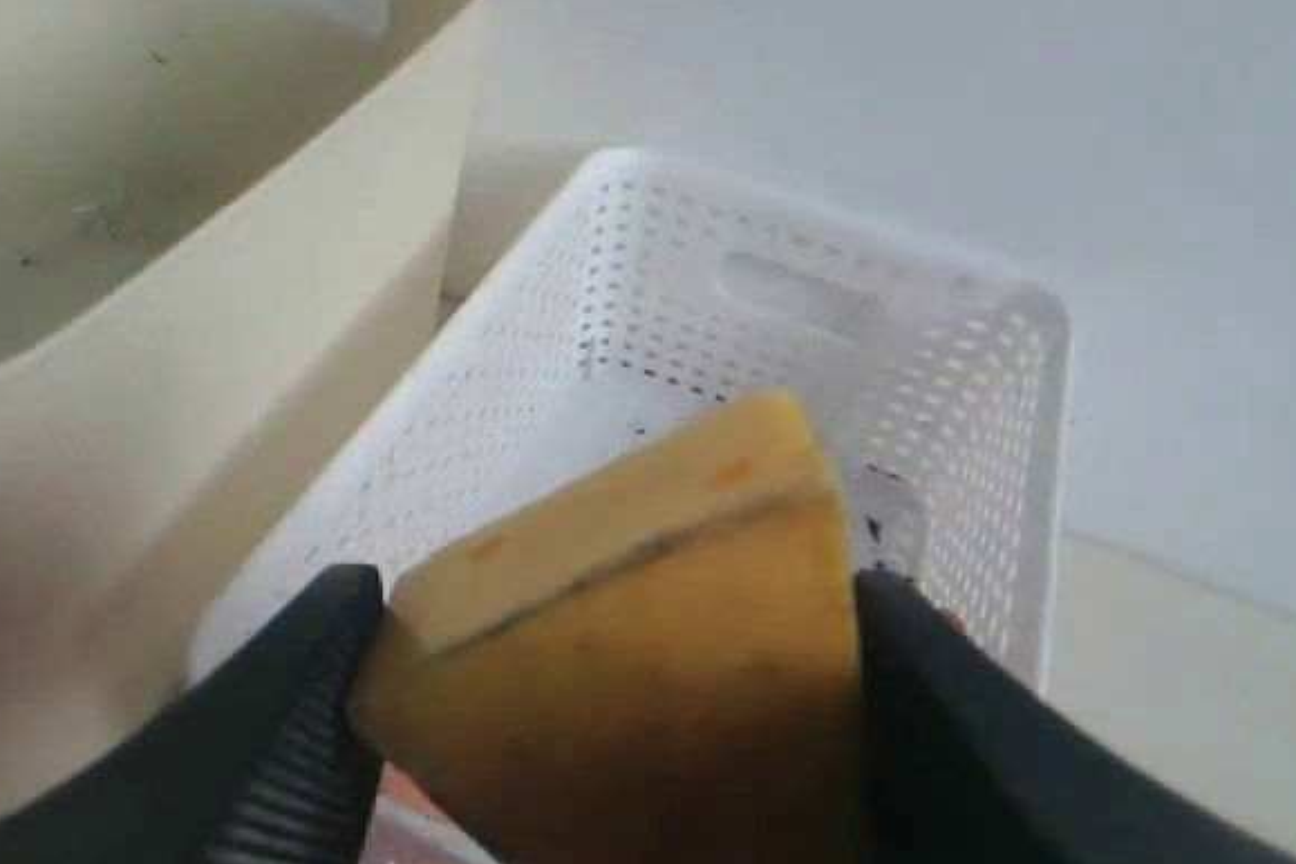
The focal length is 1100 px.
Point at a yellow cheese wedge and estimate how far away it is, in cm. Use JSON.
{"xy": [616, 677], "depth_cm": 9.3}
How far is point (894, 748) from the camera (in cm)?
9.8
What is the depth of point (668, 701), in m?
0.092
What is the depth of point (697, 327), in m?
0.361
